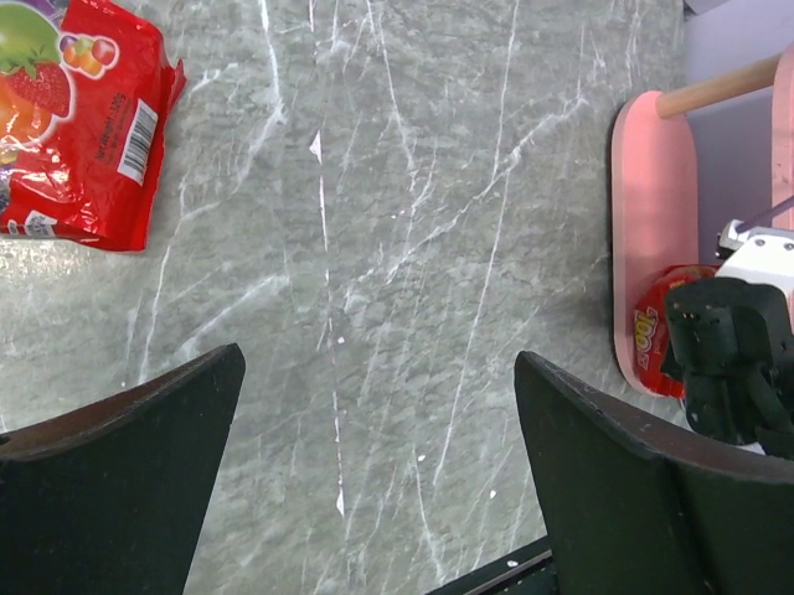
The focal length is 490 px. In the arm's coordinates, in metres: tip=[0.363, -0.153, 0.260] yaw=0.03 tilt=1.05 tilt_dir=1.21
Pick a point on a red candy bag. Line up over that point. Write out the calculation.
Red candy bag: pixel (89, 86)
Where the gripper would land: (203, 337)
Gap right in the image ≈ -0.078 m
Gap up in the image ≈ 0.139 m
Image right, in the arm's axes = (cos(yaw), sin(yaw)) = (cos(0.03), sin(0.03)) = (1.000, 0.030)
Image up, in the arm's axes = (-sin(yaw), cos(yaw)) = (-0.030, 1.000)
Move = gap right · image right + gap up · image up = -0.078 · (1.000, 0.030) + 0.139 · (-0.030, 1.000) = (-0.082, 0.137) m
Goal = tip + move = (0.363, -0.153) + (-0.082, 0.137) = (0.281, -0.016) m
Length of the move = √((-0.082)² + 0.137²) = 0.160 m
Already lined up (within 0.02 m)? 0.160 ≥ 0.02, so no
